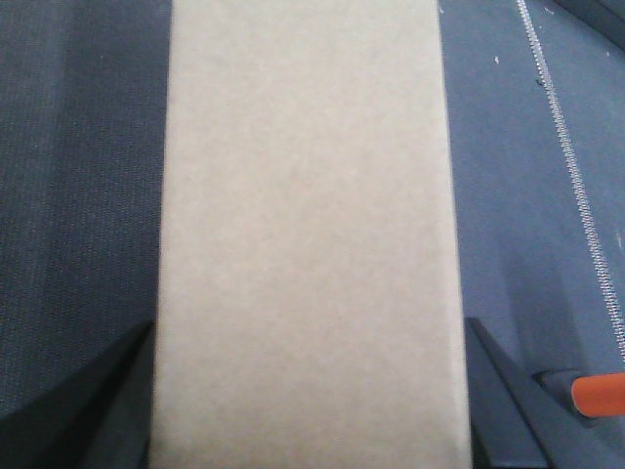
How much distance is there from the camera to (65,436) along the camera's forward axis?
64mm

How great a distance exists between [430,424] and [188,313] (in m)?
0.039

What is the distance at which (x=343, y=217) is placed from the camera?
0.254 feet

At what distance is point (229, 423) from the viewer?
71 mm

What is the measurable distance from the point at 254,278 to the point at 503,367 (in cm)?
4.4

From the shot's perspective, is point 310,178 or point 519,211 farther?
point 519,211

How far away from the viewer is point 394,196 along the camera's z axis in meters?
0.078

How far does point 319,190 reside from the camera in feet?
0.259

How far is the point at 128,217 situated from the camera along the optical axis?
0.851ft

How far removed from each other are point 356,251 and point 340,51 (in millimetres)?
37

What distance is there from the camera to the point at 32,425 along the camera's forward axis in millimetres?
65

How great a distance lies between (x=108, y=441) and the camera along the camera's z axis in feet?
0.239

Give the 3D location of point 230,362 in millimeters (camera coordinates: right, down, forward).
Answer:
(-11, 22, 73)

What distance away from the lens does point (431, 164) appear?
3.15 inches

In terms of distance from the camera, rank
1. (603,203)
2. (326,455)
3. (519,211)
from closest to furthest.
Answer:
1. (326,455)
2. (519,211)
3. (603,203)

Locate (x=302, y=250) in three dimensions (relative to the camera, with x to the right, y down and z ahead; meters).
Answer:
(0.000, 0.005, 0.077)

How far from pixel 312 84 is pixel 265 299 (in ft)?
0.125

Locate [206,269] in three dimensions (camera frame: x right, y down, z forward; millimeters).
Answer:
(-15, 8, 76)

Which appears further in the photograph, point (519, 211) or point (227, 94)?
point (519, 211)

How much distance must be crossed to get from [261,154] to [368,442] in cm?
4.7

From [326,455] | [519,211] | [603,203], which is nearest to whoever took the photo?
[326,455]
